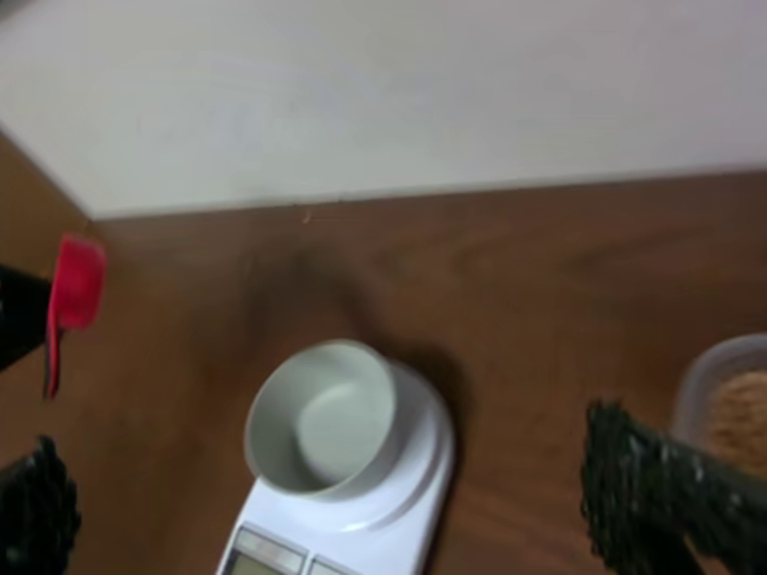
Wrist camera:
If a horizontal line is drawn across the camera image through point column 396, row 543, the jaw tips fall above it.
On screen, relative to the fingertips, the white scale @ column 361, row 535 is lower.
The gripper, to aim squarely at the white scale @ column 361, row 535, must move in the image down.
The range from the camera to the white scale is 0.362 m.
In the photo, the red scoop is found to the left of the gripper.
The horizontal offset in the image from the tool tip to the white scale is 0.036 m to the right.
